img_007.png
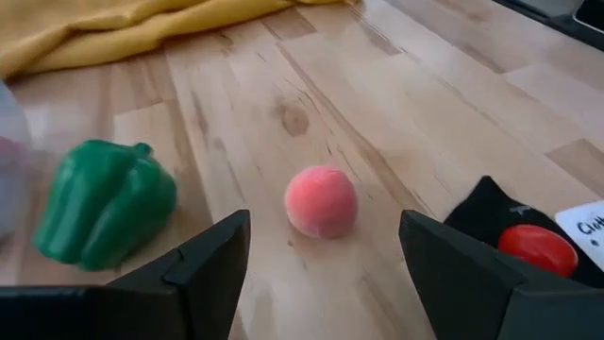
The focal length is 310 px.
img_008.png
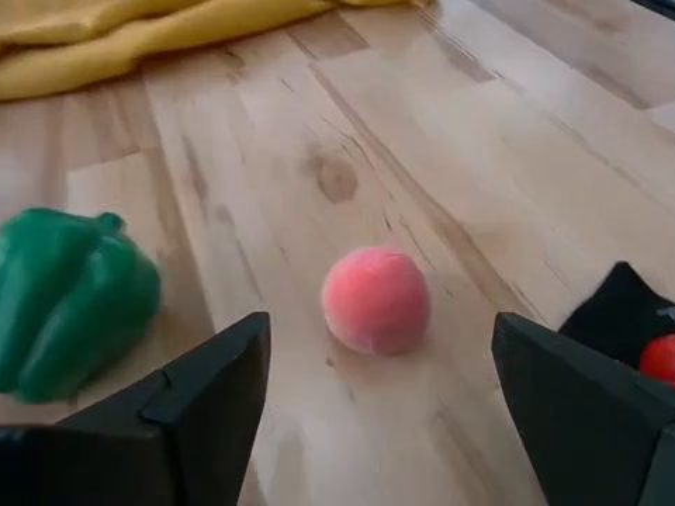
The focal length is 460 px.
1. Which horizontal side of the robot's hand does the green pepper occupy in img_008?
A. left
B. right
A
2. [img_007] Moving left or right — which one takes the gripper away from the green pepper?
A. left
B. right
B
